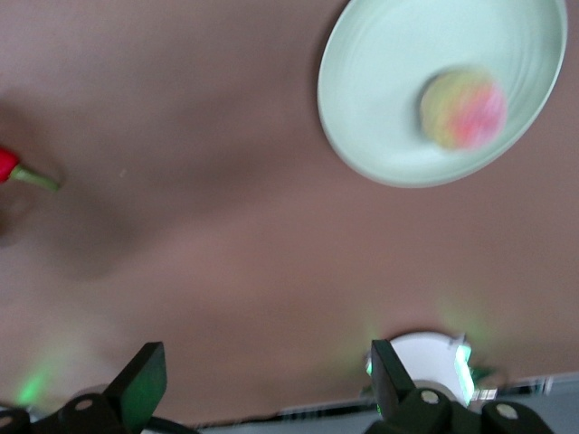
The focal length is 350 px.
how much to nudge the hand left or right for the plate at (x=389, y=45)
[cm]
10.6 cm to the right.
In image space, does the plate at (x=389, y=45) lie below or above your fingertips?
Above.
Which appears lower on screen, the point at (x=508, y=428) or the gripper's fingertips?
The point at (x=508, y=428).
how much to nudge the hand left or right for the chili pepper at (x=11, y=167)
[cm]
31.8 cm to the left.
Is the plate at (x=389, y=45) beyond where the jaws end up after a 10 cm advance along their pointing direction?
Yes.
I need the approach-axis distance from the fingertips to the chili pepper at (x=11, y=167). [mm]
Around 261 mm.
